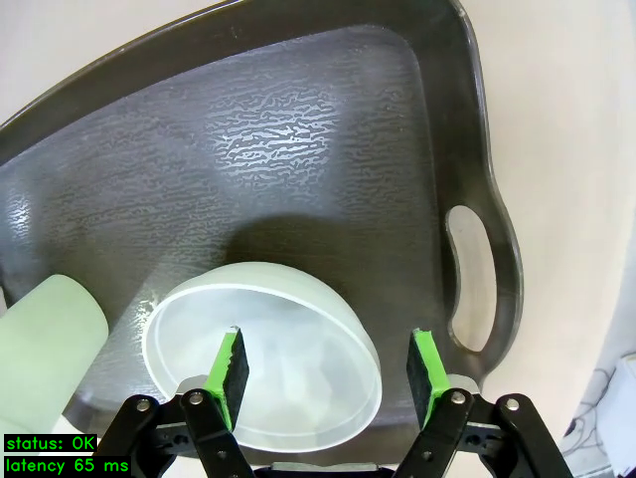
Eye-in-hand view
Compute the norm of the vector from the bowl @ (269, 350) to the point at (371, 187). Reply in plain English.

That's roughly 11.2 centimeters.

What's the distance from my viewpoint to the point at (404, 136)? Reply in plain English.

Looks like 15.0 centimeters.

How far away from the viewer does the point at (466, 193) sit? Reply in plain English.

Estimated at 14.3 centimeters.

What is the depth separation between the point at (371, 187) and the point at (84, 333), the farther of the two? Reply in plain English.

3.6 centimeters farther.

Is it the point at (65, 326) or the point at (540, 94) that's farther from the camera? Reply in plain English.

My answer is the point at (65, 326).

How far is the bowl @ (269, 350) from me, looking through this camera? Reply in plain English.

It's 20.6 centimeters away.

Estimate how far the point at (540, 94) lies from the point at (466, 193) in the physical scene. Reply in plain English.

Estimated: 6.2 centimeters.

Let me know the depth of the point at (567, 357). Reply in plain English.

Roughly 20.4 centimeters from the viewpoint.

